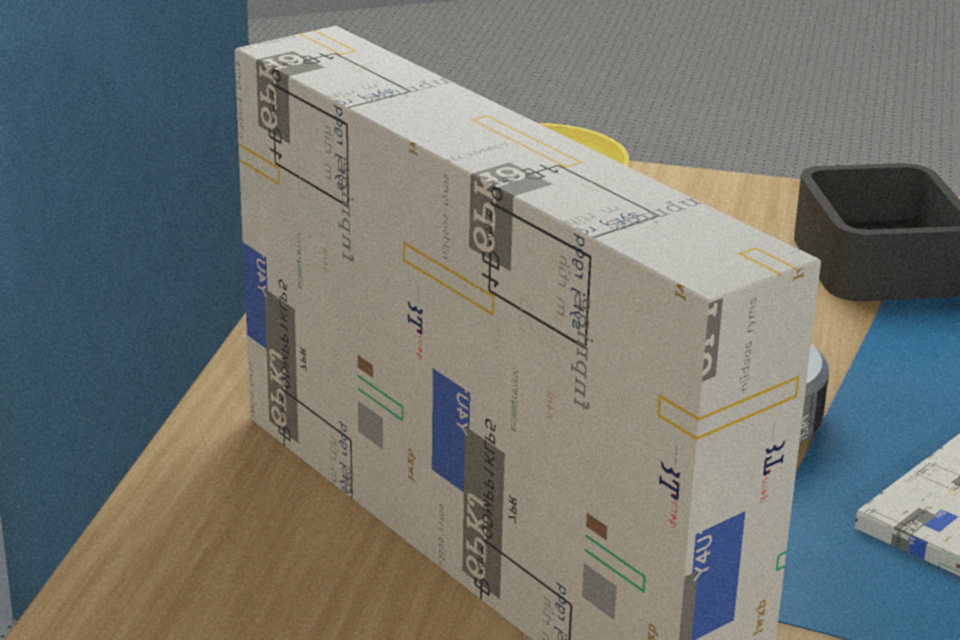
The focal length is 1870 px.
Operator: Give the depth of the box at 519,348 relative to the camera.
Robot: 74.9 centimetres.
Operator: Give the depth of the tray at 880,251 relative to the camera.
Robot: 107.5 centimetres.
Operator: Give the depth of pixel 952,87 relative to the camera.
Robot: 402.8 centimetres.
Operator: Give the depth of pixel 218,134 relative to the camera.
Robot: 272.2 centimetres.
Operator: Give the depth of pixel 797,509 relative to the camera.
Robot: 89.4 centimetres.
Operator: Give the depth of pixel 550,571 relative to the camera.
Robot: 77.5 centimetres.
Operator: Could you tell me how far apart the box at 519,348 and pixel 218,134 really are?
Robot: 203.3 centimetres.
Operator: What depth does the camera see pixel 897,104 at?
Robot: 393.2 centimetres.
